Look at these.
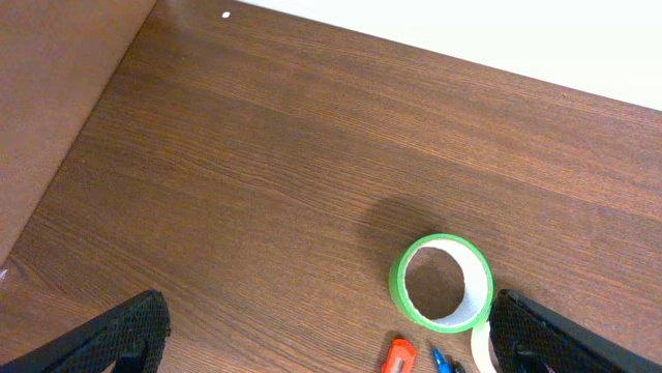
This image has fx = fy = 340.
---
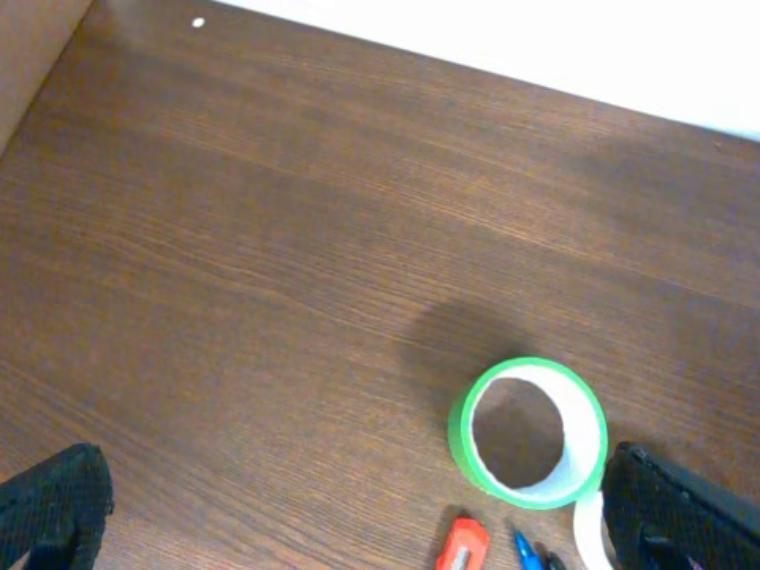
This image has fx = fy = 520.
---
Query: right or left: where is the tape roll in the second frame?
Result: right
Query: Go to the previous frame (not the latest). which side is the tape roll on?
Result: right
